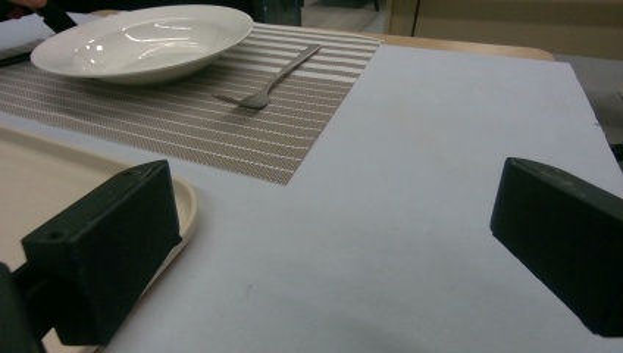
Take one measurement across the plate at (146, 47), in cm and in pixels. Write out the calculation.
Physical span ≈ 19.2 cm
Edges: (33, 61), (247, 34)
Span in pixels = sqrt((247 - 33)^2 + (61 - 34)^2) = 216 px
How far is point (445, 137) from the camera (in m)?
0.232
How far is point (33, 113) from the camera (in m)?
0.283
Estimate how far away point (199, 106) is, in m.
0.281
